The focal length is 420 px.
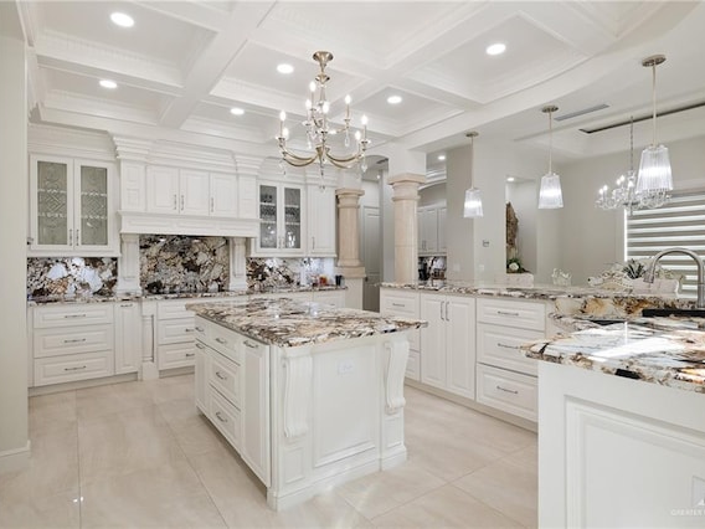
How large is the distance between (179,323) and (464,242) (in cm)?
341

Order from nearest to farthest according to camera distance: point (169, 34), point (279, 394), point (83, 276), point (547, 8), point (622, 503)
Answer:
point (622, 503) → point (279, 394) → point (547, 8) → point (169, 34) → point (83, 276)

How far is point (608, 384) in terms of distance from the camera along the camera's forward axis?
1131 mm

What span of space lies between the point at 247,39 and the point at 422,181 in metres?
2.82

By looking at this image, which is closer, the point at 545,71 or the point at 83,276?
the point at 545,71

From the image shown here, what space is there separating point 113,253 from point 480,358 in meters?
3.86

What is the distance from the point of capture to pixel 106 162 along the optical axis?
4477 millimetres

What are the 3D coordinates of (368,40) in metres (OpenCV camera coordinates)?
(0.11, -1.63, 3.08)

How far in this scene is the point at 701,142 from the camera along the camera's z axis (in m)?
4.97

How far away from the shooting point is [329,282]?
20.0ft

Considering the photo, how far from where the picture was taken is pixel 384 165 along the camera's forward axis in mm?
6877

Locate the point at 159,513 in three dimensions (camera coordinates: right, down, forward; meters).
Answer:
(-0.94, 1.21, 2.03)

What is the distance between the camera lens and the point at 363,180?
293 inches

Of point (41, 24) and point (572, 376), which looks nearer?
point (572, 376)

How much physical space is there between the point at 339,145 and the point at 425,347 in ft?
9.75

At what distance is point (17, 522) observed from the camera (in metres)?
1.96

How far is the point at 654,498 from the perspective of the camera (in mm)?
1055

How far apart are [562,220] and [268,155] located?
440 centimetres

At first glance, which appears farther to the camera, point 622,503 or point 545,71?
point 545,71

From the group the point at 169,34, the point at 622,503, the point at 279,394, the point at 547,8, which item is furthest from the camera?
the point at 169,34

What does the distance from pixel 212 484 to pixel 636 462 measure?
2039 mm

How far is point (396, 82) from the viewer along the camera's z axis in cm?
348

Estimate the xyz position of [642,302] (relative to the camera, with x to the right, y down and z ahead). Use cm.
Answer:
(171, 22, 253)
